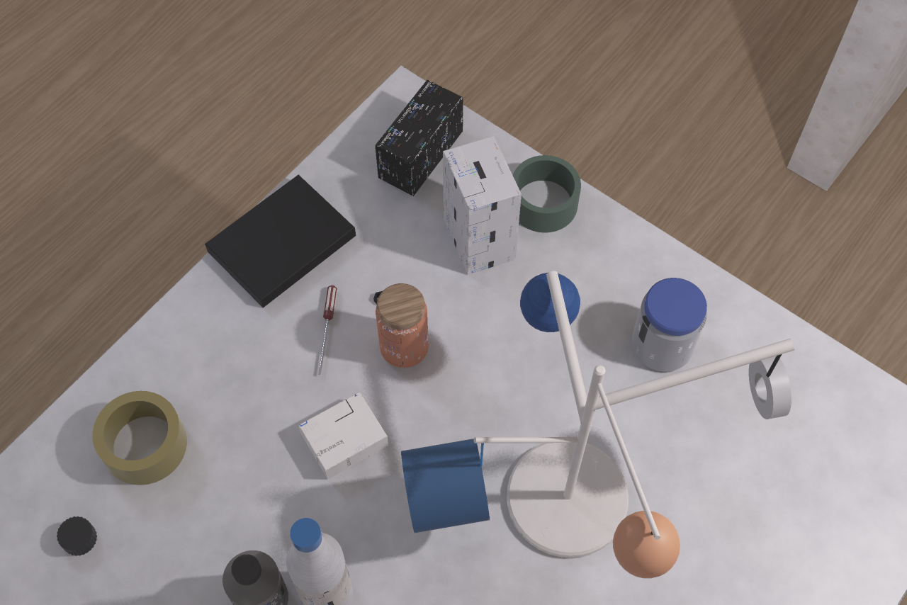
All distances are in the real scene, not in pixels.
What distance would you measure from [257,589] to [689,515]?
1.683ft

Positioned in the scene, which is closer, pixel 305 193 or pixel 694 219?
pixel 305 193

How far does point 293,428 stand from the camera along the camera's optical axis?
148.0 centimetres

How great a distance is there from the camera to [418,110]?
161.3 cm

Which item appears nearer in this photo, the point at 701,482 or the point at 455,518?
the point at 455,518

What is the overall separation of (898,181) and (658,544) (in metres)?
1.847

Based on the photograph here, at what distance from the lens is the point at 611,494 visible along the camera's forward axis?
142.5 cm

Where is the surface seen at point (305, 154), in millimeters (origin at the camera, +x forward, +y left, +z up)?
(2634, 324, 324)

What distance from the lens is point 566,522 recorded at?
1.409 meters

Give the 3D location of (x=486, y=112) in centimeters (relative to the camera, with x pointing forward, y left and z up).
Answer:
(268.8, -7.4, 42.4)

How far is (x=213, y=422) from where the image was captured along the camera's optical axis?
1.483 m

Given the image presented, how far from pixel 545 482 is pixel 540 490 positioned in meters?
0.012

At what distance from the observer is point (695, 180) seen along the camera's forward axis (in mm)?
2603

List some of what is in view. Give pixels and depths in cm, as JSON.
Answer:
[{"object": "bottle", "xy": [254, 580], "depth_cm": 127.2}]

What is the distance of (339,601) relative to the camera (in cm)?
132.2

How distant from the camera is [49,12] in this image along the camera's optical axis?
111.29 inches

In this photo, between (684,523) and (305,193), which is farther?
(305,193)

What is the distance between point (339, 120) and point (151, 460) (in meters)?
1.404
